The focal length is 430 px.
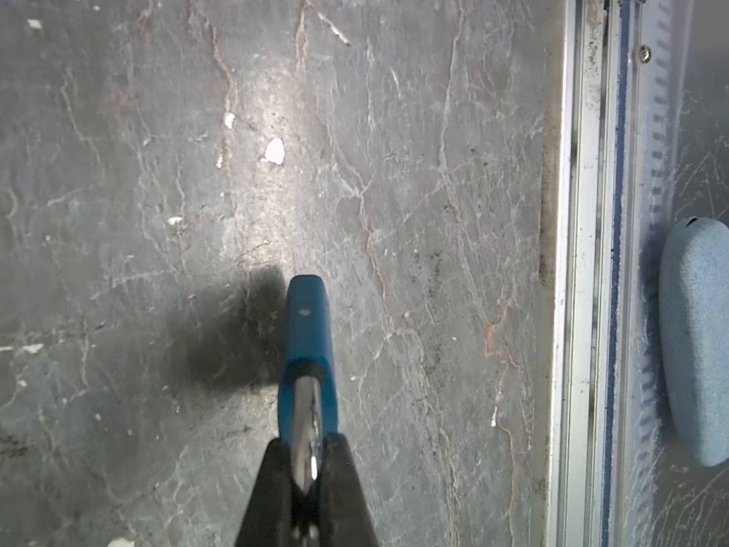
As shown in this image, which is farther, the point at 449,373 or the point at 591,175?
the point at 591,175

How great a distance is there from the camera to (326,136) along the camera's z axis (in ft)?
0.46

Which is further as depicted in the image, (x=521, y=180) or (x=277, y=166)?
(x=521, y=180)

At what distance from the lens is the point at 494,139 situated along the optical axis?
0.646 ft

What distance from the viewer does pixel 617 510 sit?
0.992 ft

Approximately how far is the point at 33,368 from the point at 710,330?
1.140 feet

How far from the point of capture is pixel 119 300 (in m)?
0.10

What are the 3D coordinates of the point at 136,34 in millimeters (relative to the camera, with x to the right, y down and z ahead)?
(-60, -58, 99)

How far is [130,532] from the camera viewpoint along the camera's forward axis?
0.379 ft

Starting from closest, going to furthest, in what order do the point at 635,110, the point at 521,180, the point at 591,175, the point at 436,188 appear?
the point at 436,188 < the point at 521,180 < the point at 591,175 < the point at 635,110

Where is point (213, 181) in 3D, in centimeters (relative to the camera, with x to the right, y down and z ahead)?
(-4.4, -2.5, 11.7)

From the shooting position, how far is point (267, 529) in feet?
0.23

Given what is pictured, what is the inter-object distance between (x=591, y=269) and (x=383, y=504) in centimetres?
17.2

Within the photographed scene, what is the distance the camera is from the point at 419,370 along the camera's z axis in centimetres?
18.1

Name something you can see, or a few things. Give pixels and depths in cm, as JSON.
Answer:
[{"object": "shackle", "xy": [305, 424], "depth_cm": 8.7}]

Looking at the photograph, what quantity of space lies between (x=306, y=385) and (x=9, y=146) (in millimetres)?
85

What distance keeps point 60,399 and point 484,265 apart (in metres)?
0.17

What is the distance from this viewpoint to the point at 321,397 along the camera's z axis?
0.09 meters
